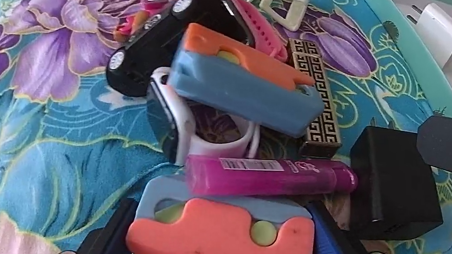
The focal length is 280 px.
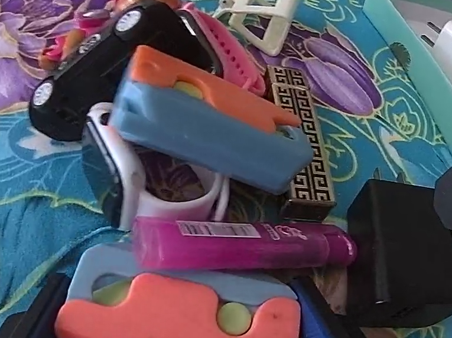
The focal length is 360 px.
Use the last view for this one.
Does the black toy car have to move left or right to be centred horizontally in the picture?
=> right
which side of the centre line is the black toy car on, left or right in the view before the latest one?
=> left
